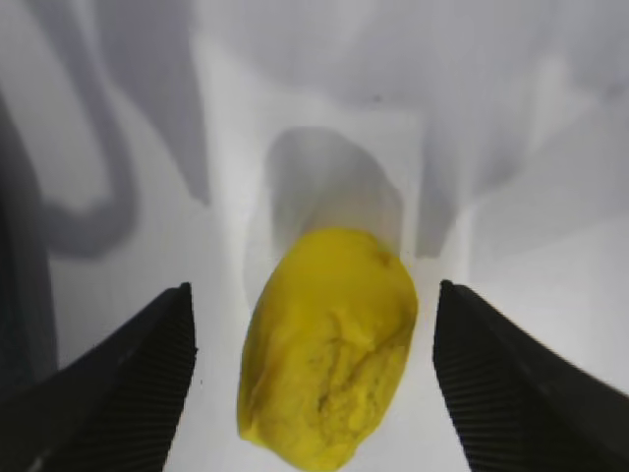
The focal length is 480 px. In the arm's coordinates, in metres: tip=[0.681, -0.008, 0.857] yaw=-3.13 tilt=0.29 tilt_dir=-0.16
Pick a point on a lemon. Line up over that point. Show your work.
Lemon: pixel (329, 343)
Where the gripper would land: (312, 319)
Gap right in the picture ≈ 0.006 m
Gap up in the picture ≈ -0.002 m
Picture right, in the arm's axes = (cos(yaw), sin(yaw)) = (cos(-3.13), sin(-3.13)) = (-1.000, -0.012)
Picture up, in the arm's axes = (-sin(yaw), cos(yaw)) = (0.012, -1.000)
Move = gap right × picture right + gap up × picture up = 0.006 × (-1.000, -0.012) + (-0.002) × (0.012, -1.000) = (-0.006, 0.002) m
New position = tip + move = (0.681, -0.008) + (-0.006, 0.002) = (0.675, -0.006) m
Distance to move = √((-0.006)² + 0.002²) = 0.006 m
Lined up before the move (within 0.02 m)? 0.006 < 0.02, so yes
